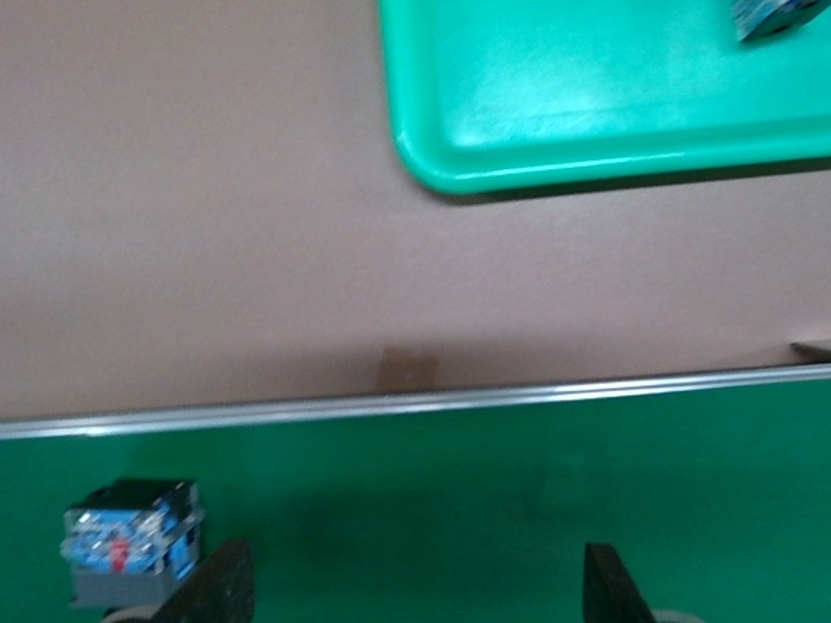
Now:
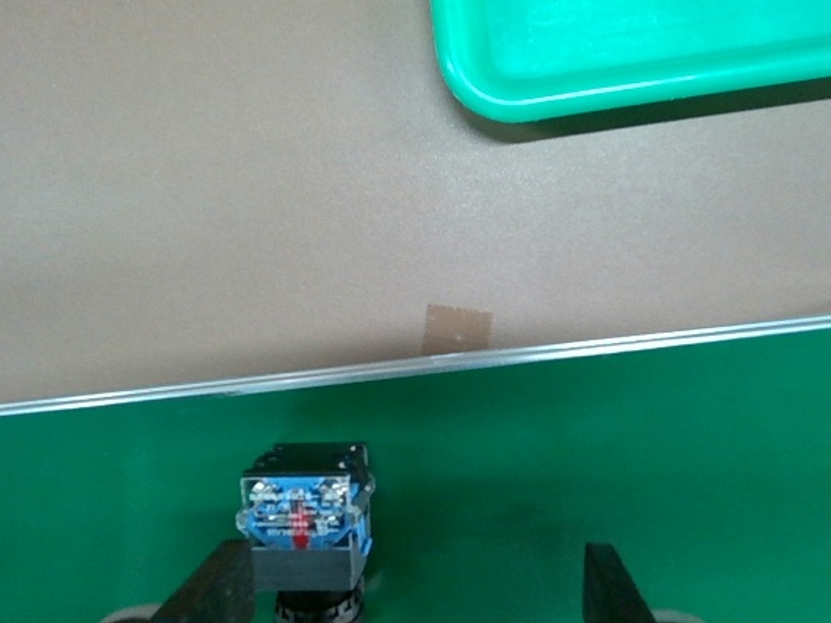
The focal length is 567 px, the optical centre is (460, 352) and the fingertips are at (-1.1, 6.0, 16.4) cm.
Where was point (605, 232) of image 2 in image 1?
[541, 287]
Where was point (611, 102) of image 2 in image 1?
[547, 179]
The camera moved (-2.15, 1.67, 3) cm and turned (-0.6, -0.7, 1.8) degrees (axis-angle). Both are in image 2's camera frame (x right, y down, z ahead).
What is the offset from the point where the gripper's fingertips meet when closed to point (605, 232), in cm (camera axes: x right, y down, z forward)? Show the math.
In image 1: (541, 287)
Lens distortion: small
With the camera's turn undone = (541, 287) rotated by (0.6, 0.7, -1.8) degrees = (546, 278)
Parallax in x = 546 − 605 = -59 px
Pixels from centre = 546 − 460 = 86 px
Depth = (focal length × move right − pixels from centre × move ahead) ÷ parallax = (567 × (-2.15) − 86 × 3) ÷ (-59) = (-1219.05 − 258) ÷ (-59) = -1477.05 ÷ (-59) = 25.0 cm
Right of the camera = (x − centre x) × depth ÷ focal length = (605 − 460) × 25.0 ÷ 567 = 6.4 cm
Down from the camera = (y − centre y) × depth ÷ focal length = (232 − 352) × 25.0 ÷ 567 = -5.3 cm
Offset = (right, down, depth) − fingertips = (6.4, -5.3, 25.0) − (-1.1, 6.0, 16.4) = (7.5, -11.3, 8.6) cm
If I closed now, would that point be between the fingertips? no
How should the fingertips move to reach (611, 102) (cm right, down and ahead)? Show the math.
In image 1: (547, 179)
Lens distortion: small
With the camera's turn undone = (547, 179) rotated by (0.6, 0.7, -1.8) degrees = (549, 169)
Parallax in y = 169 − 102 = 67 px
Pixels from centre = 169 − 352 = -183 px
Depth = (focal length × move down − pixels from centre × move ahead) ÷ parallax = (567 × 1.67 − (-183) × 3) ÷ 67 = (946.89 − (-549)) ÷ 67 = 1495.89 ÷ 67 = 22.3 cm
Right of the camera = (x − centre x) × depth ÷ focal length = (611 − 460) × 22.3 ÷ 567 = 5.9 cm
Down from the camera = (y − centre y) × depth ÷ focal length = (102 − 352) × 22.3 ÷ 567 = -9.8 cm
Offset = (right, down, depth) − fingertips = (5.9, -9.8, 22.3) − (-1.1, 6.0, 16.4) = (7.0, -15.8, 5.9) cm
If I closed now, would that point be between the fingertips? no
